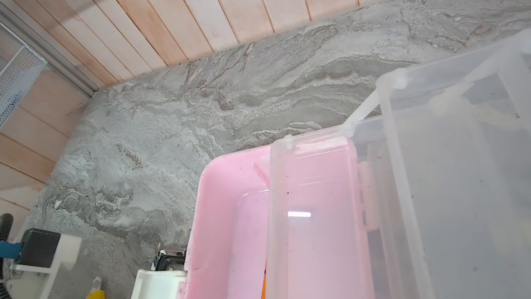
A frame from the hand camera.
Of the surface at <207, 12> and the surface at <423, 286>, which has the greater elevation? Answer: The surface at <423, 286>.
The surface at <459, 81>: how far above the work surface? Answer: Roughly 11.9 cm.
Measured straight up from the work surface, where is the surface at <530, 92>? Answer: Roughly 13.0 cm.
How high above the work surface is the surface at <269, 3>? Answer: Roughly 2.9 cm.
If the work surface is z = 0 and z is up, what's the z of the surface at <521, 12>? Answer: Roughly 0.0 cm.
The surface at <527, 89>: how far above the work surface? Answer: Roughly 13.0 cm.
